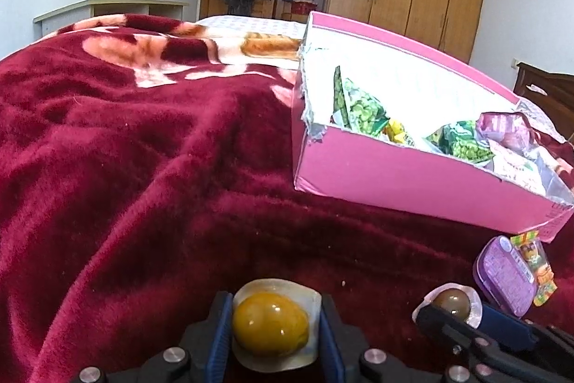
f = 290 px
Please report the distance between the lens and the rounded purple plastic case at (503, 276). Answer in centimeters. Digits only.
14.3
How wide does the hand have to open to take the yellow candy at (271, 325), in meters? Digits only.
0.028
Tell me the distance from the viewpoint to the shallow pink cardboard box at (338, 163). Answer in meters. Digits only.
0.148
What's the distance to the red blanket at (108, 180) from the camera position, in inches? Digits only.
5.3
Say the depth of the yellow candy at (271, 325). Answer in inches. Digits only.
3.8
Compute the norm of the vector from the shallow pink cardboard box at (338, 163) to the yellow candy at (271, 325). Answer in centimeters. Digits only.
9.4
